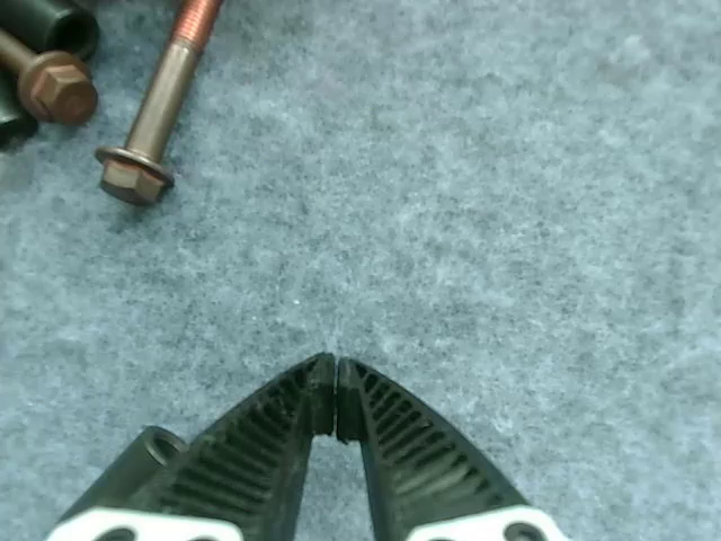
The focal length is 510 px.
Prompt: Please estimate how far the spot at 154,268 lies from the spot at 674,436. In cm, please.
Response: roughly 14.7cm

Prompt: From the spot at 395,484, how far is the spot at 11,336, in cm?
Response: roughly 11.9cm

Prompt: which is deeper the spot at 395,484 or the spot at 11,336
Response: the spot at 11,336

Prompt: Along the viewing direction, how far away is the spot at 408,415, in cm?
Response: roughly 10.2cm

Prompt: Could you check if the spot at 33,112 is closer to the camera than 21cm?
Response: yes

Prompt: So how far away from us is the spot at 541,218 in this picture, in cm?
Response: roughly 14.3cm

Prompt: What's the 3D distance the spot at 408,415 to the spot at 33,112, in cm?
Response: roughly 13.0cm

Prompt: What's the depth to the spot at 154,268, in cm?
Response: roughly 14.3cm

